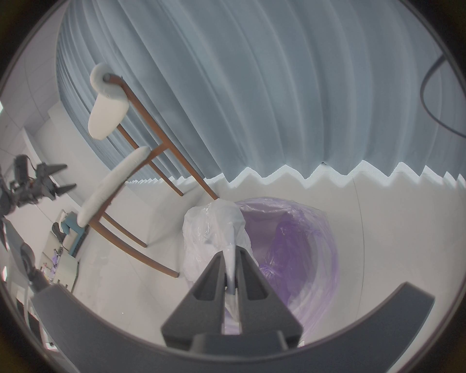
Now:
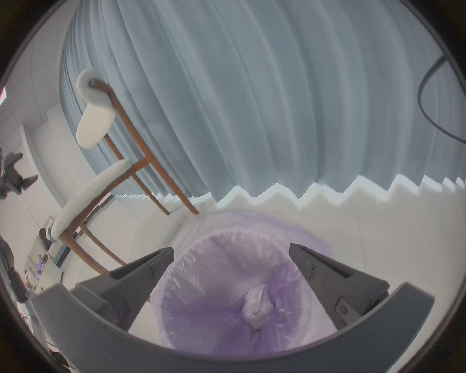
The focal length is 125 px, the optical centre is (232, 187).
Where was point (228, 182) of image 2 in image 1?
[240, 163]
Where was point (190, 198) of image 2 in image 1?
[204, 179]
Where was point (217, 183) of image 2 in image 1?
[230, 165]
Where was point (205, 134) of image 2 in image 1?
[217, 119]
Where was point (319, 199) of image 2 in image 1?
[325, 180]
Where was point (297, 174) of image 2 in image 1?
[304, 157]
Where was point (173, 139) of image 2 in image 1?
[186, 125]
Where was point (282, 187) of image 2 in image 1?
[290, 168]
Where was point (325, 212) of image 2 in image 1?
[329, 192]
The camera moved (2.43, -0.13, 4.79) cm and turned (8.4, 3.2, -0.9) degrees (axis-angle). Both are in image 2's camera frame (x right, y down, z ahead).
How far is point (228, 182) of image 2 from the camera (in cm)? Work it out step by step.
Same point in image 1: (240, 163)
Lens distortion: small
With the camera's turn undone = (240, 163) rotated by (-8.4, -3.2, 0.9) degrees = (233, 182)
Parallax in x = 233 − 228 = 5 px, too small to triangulate
Depth ≈ 64.7 cm
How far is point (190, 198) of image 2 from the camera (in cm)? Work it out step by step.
Same point in image 1: (204, 179)
Lens distortion: small
With the camera's turn undone = (204, 179) rotated by (-8.4, -3.2, 0.9) degrees = (197, 197)
Parallax in x = 197 − 190 = 7 px, too small to triangulate
Depth ≈ 79.6 cm
